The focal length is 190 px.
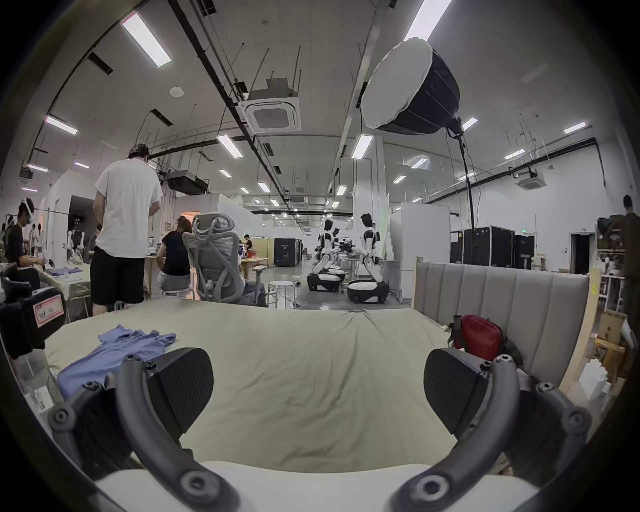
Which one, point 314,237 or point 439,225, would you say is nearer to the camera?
point 439,225

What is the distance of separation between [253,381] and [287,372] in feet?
0.383

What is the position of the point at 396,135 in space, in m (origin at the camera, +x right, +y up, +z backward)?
(2.647, 4.163, -5.344)

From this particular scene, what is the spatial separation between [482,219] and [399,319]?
6.865m

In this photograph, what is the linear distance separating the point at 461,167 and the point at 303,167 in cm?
702.2

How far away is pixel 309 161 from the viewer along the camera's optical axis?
7.392m

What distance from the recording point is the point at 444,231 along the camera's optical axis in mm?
2983

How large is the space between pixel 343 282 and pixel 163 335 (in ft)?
13.780

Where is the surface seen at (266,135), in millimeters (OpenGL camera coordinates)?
(-1962, 4396, -5857)

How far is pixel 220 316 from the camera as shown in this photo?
98.8cm

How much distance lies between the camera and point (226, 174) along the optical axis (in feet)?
24.225

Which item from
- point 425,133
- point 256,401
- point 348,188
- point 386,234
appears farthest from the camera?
point 348,188

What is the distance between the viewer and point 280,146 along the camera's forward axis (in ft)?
21.399

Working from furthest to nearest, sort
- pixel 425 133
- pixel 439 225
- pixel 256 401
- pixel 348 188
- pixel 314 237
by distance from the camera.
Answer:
1. pixel 314 237
2. pixel 348 188
3. pixel 439 225
4. pixel 425 133
5. pixel 256 401

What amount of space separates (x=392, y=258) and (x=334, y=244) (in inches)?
50.25

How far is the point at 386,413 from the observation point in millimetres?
353

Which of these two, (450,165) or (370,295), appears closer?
(370,295)

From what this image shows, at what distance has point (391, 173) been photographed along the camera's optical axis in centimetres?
698.1

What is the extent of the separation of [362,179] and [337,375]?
254.74 inches

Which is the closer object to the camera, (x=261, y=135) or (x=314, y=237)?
(x=261, y=135)

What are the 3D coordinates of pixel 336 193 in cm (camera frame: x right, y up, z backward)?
(67.7, 257.8, -749.6)

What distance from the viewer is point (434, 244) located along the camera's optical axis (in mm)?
3024

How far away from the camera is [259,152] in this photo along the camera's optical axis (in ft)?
17.198
